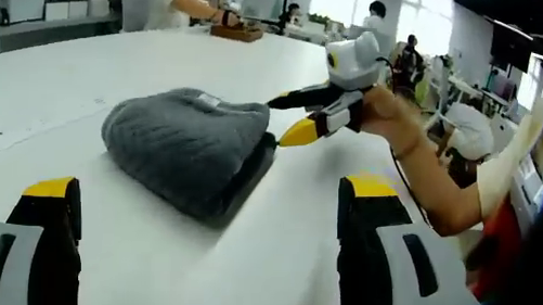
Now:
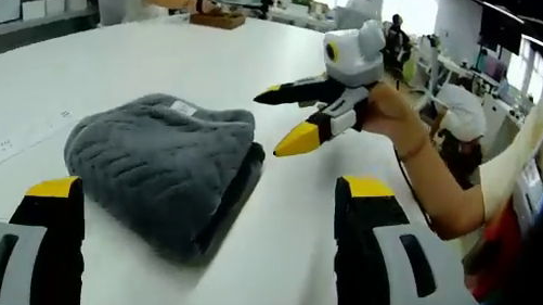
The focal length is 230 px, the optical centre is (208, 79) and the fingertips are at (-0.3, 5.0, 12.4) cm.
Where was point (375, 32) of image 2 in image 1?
[370, 41]
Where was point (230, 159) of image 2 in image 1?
[248, 138]
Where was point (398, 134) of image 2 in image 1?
[393, 133]
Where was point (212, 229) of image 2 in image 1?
[233, 191]
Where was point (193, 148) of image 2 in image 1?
[217, 128]
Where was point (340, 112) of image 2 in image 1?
[336, 110]
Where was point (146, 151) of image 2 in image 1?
[180, 126]
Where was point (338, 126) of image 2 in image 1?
[334, 123]
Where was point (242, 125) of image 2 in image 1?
[258, 114]
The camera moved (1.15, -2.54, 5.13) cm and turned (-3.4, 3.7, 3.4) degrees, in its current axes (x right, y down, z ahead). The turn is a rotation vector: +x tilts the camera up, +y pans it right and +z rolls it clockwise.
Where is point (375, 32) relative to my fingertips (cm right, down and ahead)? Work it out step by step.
In image 1: (370, 41)
Lens distortion: too large to triangulate
Depth ≈ 21.5 cm
Right of the camera ≈ 19.8 cm
Down from the camera ≈ -5.7 cm
Offset = (right, down, depth) − fingertips = (19.8, -5.7, 21.5) − (-0.3, 5.0, 12.4) = (20.1, -10.7, 9.1) cm
Between the fingers? no
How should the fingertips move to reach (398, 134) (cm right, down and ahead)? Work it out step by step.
In image 1: (393, 133)
Lens distortion: too large to triangulate
Depth ≈ 21.4 cm
Right of the camera ≈ 24.4 cm
Down from the camera ≈ 7.0 cm
Offset = (right, down, depth) − fingertips = (24.4, 7.0, 21.4) − (-0.3, 5.0, 12.4) = (24.7, 2.0, 9.0) cm
Between the fingers? no
